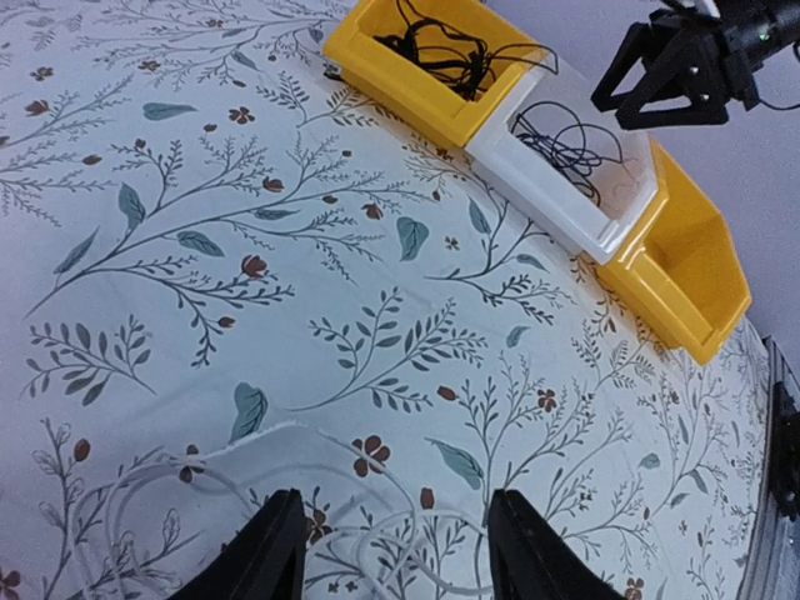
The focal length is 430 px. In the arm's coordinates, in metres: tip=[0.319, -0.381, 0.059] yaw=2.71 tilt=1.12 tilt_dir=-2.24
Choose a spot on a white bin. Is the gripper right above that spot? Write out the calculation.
White bin: pixel (551, 100)
Going straight down, the gripper lands at: (328, 523)
Offset right in the picture ≈ 0.164 m
Offset up in the picture ≈ 0.343 m
Picture right, in the arm's axes = (cos(yaw), sin(yaw)) = (cos(2.71), sin(2.71)) = (-0.908, 0.418)
Picture up, in the arm's axes = (-sin(yaw), cos(yaw)) = (-0.418, -0.908)
Move = offset right × picture right + offset up × picture up = 0.164 × (-0.908, 0.418) + 0.343 × (-0.418, -0.908) = (-0.292, -0.243) m
Goal = tip + move = (0.319, -0.381) + (-0.292, -0.243) = (0.027, -0.624) m
Distance to move = √((-0.292)² + (-0.243)²) = 0.380 m
Lined up (within 0.02 m)? 0.380 ≥ 0.02, so no
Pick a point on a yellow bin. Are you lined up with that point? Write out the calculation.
Yellow bin: pixel (690, 278)
Going straight down, the gripper lands at: (328, 523)
Offset right in the picture ≈ 0.309 m
Offset up in the picture ≈ 0.191 m
Picture right, in the arm's axes = (cos(yaw), sin(yaw)) = (cos(2.71), sin(2.71)) = (-0.908, 0.418)
Picture up, in the arm's axes = (-sin(yaw), cos(yaw)) = (-0.418, -0.908)
Move = offset right × picture right + offset up × picture up = 0.309 × (-0.908, 0.418) + 0.191 × (-0.418, -0.908) = (-0.360, -0.044) m
Goal = tip + move = (0.319, -0.381) + (-0.360, -0.044) = (-0.041, -0.425) m
Distance to move = √((-0.360)² + (-0.044)²) = 0.363 m
Lined up (within 0.02 m)? 0.363 ≥ 0.02, so no
